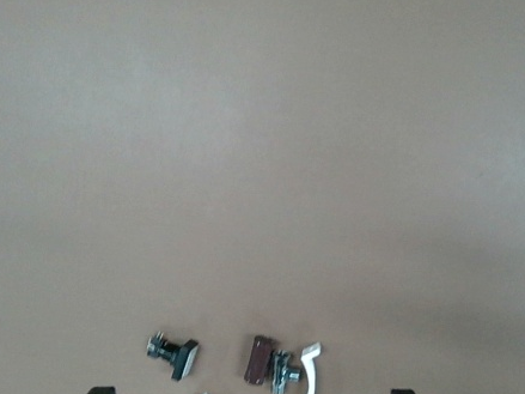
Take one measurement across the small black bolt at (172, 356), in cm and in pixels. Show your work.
Real span ≈ 6.5 cm
Edges: (148, 351), (193, 362)
Span in pixels = √((193 - 148)² + (362 - 351)²) = 46 px
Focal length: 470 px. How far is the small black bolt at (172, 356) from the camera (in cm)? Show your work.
Distance = focal length · real span / span in pixels = 470 · 6.5 / 46 = 66.4 cm
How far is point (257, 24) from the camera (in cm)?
57.0
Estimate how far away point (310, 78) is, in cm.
57.7
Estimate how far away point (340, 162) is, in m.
0.592
